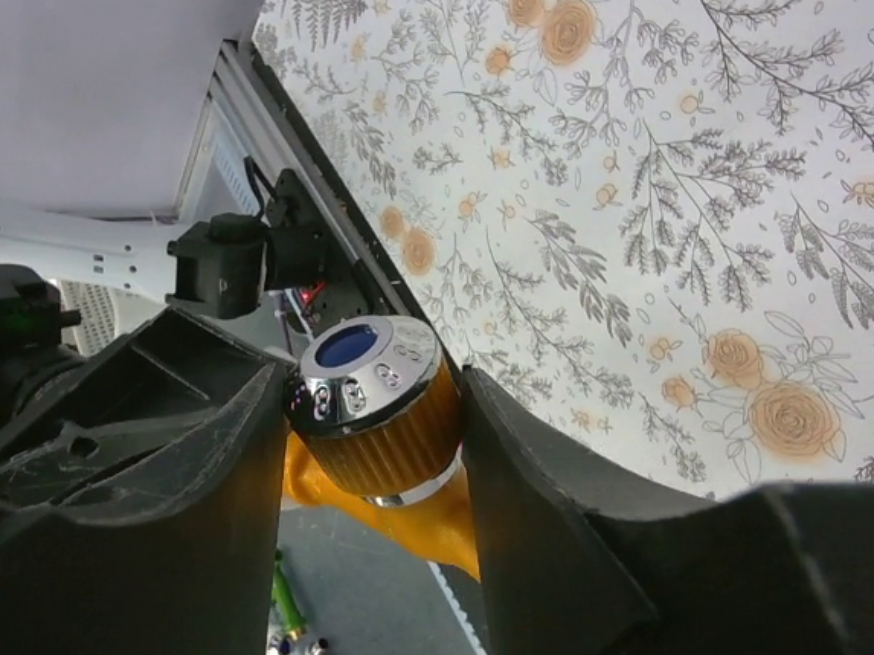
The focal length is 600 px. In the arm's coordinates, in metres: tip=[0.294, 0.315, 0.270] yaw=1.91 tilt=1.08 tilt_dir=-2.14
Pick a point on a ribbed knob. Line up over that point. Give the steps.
Ribbed knob: pixel (365, 400)
Going straight down, the gripper lands at: (741, 304)
Gap right in the picture: about 0.016 m, ignoring height (the point only appears left of the landing spot because of the viewpoint)
Gap up in the picture: about 0.001 m
Picture right, in the arm's axes = (cos(yaw), sin(yaw)) = (cos(1.91), sin(1.91)) = (-0.333, 0.943)
Picture up, in the arm's axes = (-sin(yaw), cos(yaw)) = (-0.943, -0.333)
Move = gap right * picture right + gap up * picture up = 0.016 * (-0.333, 0.943) + 0.001 * (-0.943, -0.333) = (-0.006, 0.015) m
Target = tip + move = (0.294, 0.315) + (-0.006, 0.015) = (0.288, 0.330) m
Length of the move = sqrt((-0.006)^2 + 0.015^2) = 0.016 m
Lined up already (within 0.02 m)? 0.016 < 0.02, so yes
